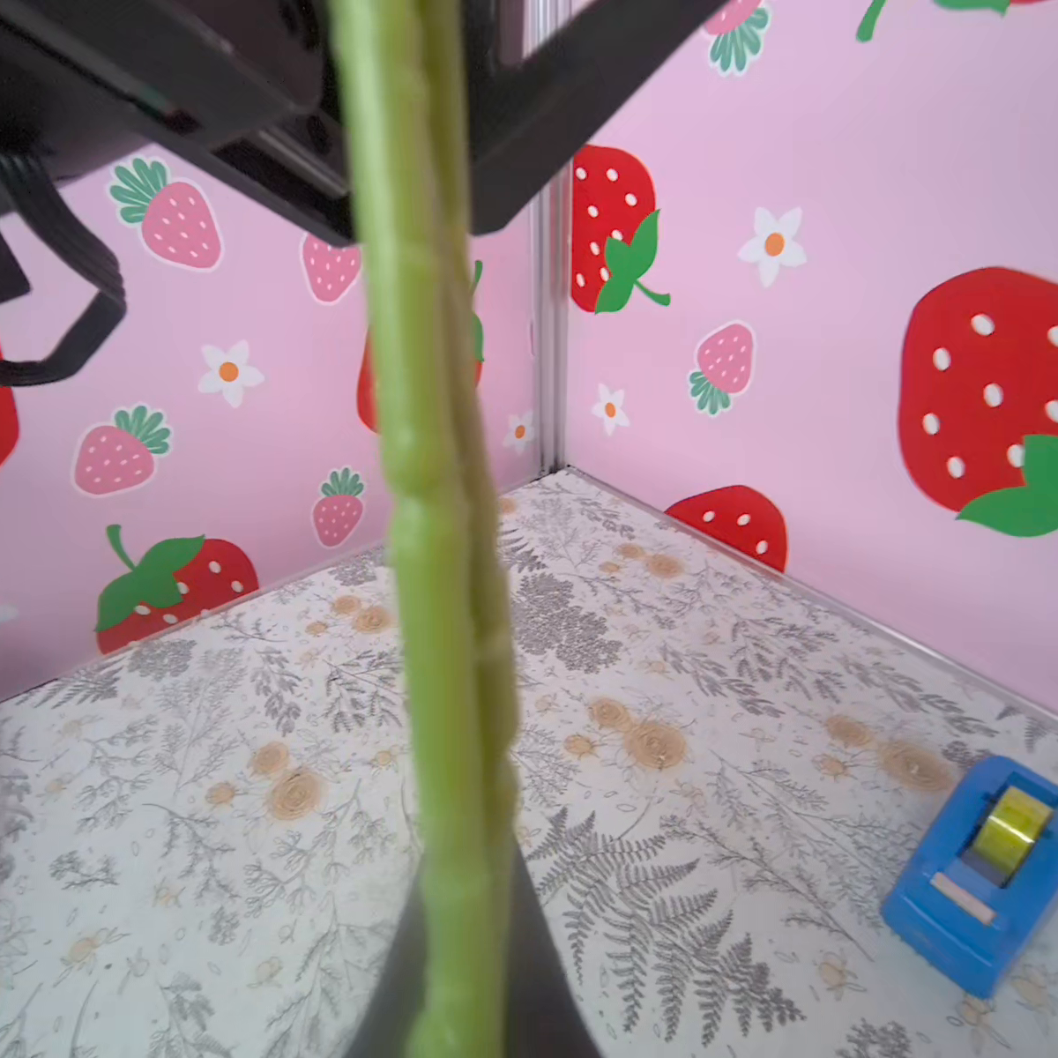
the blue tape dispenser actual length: 12.3 cm
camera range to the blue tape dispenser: 30.8 cm
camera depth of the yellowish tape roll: 31.5 cm
